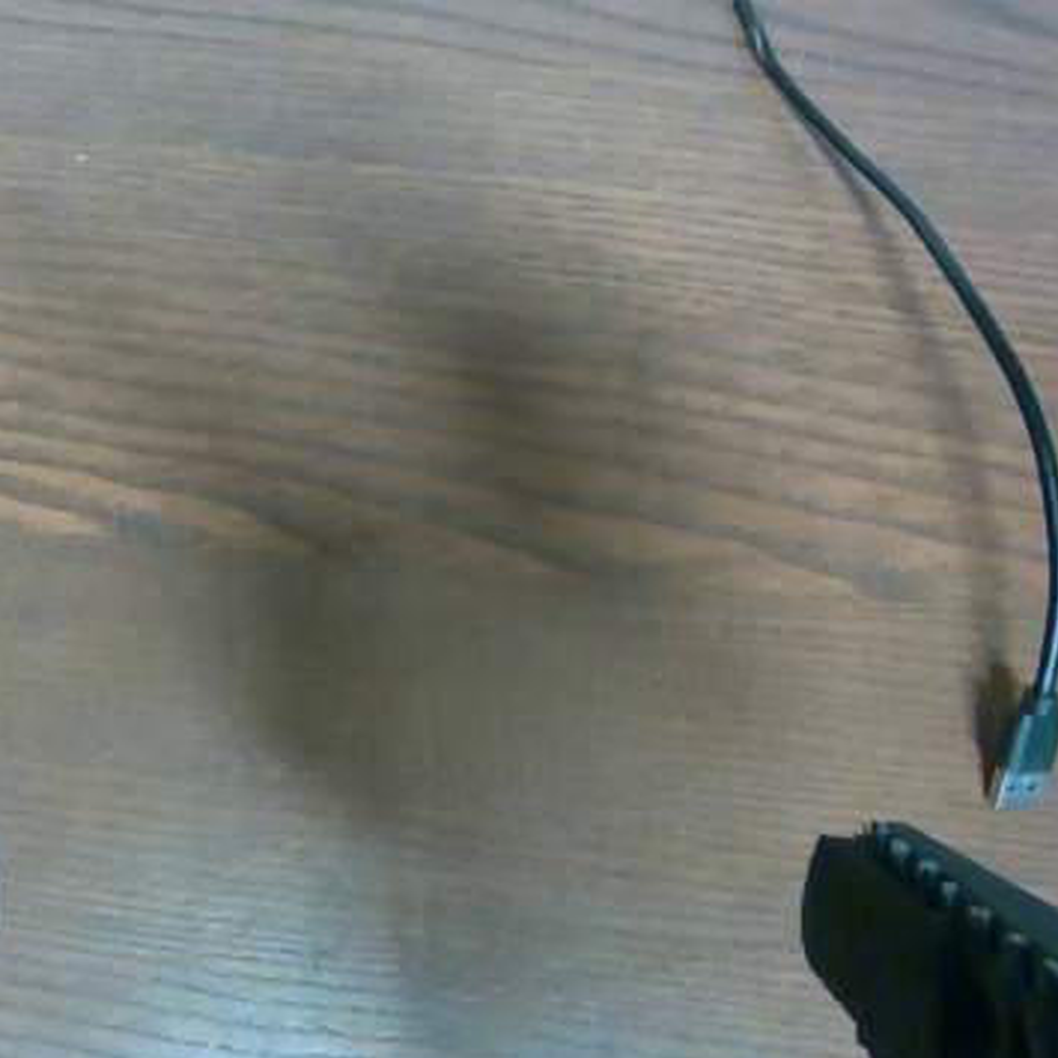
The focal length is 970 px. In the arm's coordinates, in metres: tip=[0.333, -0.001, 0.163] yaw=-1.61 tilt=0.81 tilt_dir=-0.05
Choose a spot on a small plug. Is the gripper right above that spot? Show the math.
Small plug: at (1032, 746)
Where the gripper would land: (391, 893)
Gap right in the image ≈ 0.172 m
Gap up in the image ≈ 0.037 m
Image right, in the arm's axes = (cos(yaw), sin(yaw)) = (cos(-1.61), sin(-1.61)) = (-0.039, -0.999)
Image up, in the arm's axes = (-sin(yaw), cos(yaw)) = (0.999, -0.039)
Move = gap right * image right + gap up * image up = 0.172 * (-0.039, -0.999) + 0.037 * (0.999, -0.039) = (0.030, -0.173) m
Goal = tip + move = (0.333, -0.001) + (0.030, -0.173) = (0.363, -0.174) m
Distance to move = sqrt(0.030^2 + (-0.173)^2) = 0.176 m
Lined up (within 0.02 m)? 0.176 >= 0.02, so no
